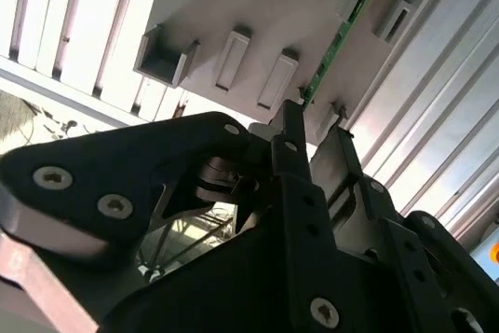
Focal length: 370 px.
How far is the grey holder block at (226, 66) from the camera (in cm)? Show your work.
Actual size: about 5.4 cm
Edge pixels: (218, 87), (241, 33)
Size in the image = sqrt((241 - 218)^2 + (87 - 33)^2) = 59 px
Depth = focal length * actual size / size in the image = 370 * 5.4 / 59 = 33.9 cm
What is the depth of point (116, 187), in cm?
7.6
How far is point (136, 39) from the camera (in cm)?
33.8
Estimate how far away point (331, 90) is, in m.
0.354
